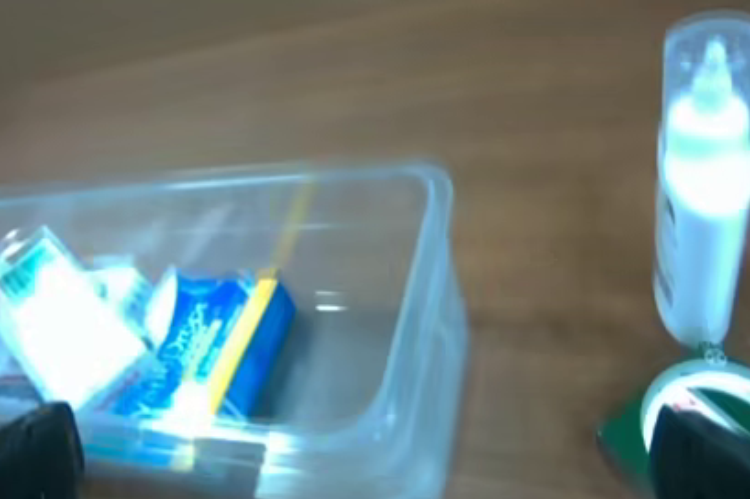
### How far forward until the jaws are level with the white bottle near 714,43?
Roughly 11.9 centimetres

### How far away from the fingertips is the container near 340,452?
Roughly 10.1 centimetres

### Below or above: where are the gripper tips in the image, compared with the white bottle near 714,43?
Below

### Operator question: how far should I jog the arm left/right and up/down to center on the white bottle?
10.4 centimetres right, then 4.3 centimetres up

